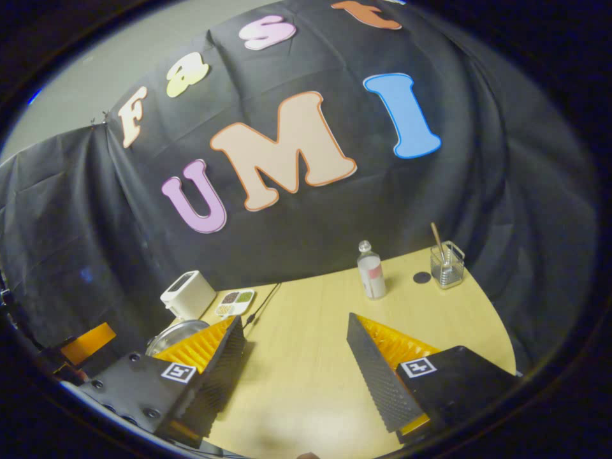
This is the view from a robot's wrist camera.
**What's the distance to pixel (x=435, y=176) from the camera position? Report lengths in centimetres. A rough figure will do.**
52

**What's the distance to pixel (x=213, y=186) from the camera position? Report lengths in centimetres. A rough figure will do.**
63

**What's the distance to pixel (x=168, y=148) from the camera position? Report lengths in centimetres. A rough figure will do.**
58

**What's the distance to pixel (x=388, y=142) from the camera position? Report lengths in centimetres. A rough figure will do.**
50

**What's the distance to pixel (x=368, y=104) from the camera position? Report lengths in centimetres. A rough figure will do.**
46

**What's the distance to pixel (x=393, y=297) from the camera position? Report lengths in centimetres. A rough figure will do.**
51

